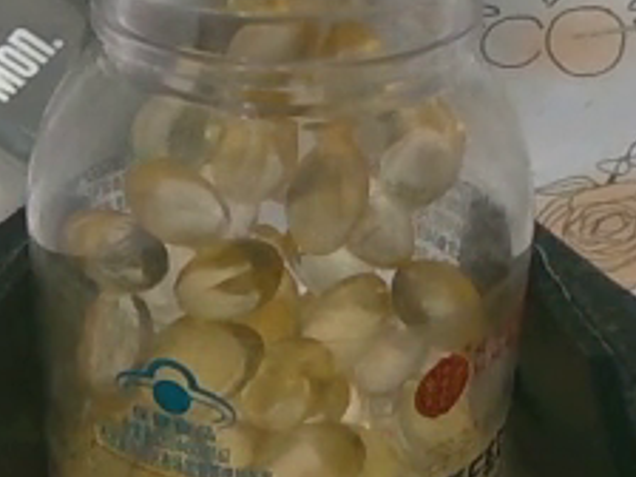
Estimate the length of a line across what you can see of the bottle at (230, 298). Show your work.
Actual span ≈ 4.7 cm
Opposite edges: (40, 302), (522, 292)
Apparent span = √((522 − 40)² + (302 − 292)²) = 482 px
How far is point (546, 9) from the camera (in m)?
0.15
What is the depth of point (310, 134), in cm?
9.7
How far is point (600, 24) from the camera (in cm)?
15.5
